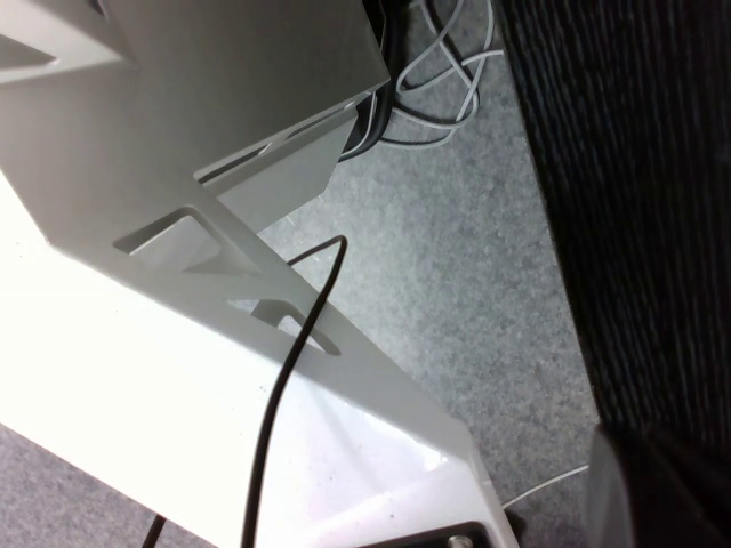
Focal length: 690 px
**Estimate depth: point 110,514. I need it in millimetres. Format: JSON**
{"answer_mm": 1456}

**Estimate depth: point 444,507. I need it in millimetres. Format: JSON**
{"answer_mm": 260}

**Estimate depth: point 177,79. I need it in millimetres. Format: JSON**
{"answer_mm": 406}

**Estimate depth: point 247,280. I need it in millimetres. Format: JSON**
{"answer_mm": 339}

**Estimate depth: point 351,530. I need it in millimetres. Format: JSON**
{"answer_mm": 275}

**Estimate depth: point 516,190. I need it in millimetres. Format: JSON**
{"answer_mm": 928}

